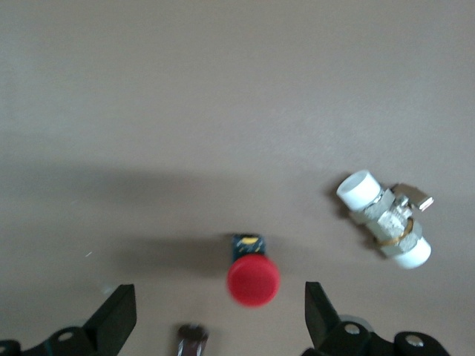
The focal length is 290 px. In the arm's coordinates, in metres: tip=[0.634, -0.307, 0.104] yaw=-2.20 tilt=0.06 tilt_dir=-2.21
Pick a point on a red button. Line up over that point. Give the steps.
Red button: pixel (253, 280)
Spot straight below the gripper: (222, 236)
Offset right in the picture ≈ 0.022 m
Offset up in the picture ≈ -0.011 m
Picture right, in the arm's axes = (cos(yaw), sin(yaw)) = (cos(-2.20), sin(-2.20)) = (-0.589, -0.808)
Picture up, in the arm's axes = (-sin(yaw), cos(yaw)) = (0.808, -0.589)
Move = offset right × picture right + offset up × picture up = 0.022 × (-0.589, -0.808) + (-0.011) × (0.808, -0.589) = (-0.022, -0.011) m
New position = tip + move = (0.634, -0.307) + (-0.022, -0.011) = (0.612, -0.318) m
Distance to move = √((-0.022)² + (-0.011)²) = 0.025 m
Lined up before moving (within 0.02 m)? 0.025 ≥ 0.02, so no
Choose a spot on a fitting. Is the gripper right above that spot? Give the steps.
Fitting: pixel (384, 219)
Spot straight below the gripper: (222, 236)
Offset right in the picture ≈ 0.140 m
Offset up in the picture ≈ 0.018 m
Picture right, in the arm's axes = (cos(yaw), sin(yaw)) = (cos(-2.20), sin(-2.20)) = (-0.589, -0.808)
Picture up, in the arm's axes = (-sin(yaw), cos(yaw)) = (0.808, -0.589)
Move = offset right × picture right + offset up × picture up = 0.140 × (-0.589, -0.808) + 0.018 × (0.808, -0.589) = (-0.068, -0.124) m
New position = tip + move = (0.634, -0.307) + (-0.068, -0.124) = (0.566, -0.431) m
Distance to move = √((-0.068)² + (-0.124)²) = 0.141 m
Lined up (within 0.02 m)? 0.141 ≥ 0.02, so no
